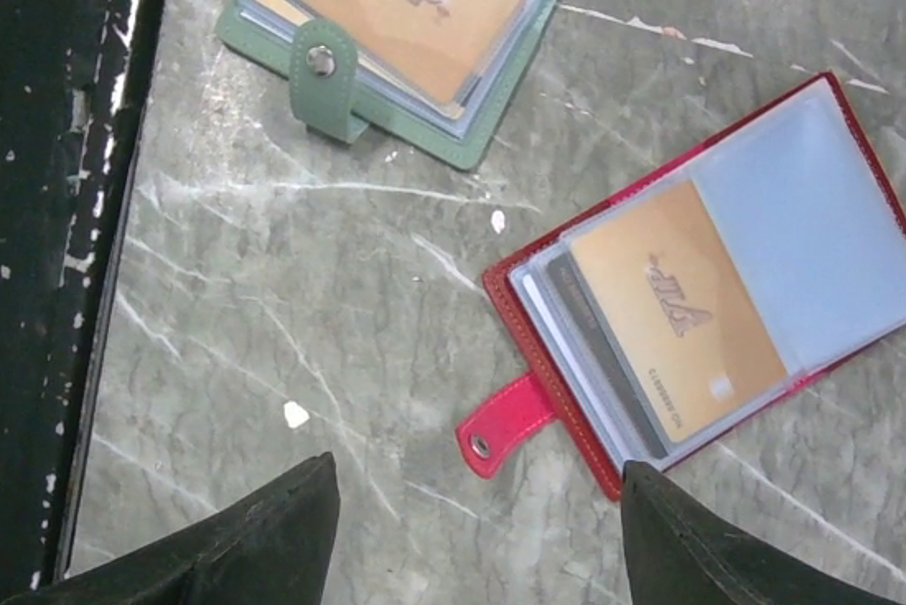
Along the tool's pointing axis, how far past the tip is the tan-orange credit card at [651, 254]?
a: 12.7 centimetres
b: 6.2 centimetres
c: 25.9 centimetres
-> a
right of the claw: the tan-orange credit card at [651, 254]?
a: No
b: Yes
-> b
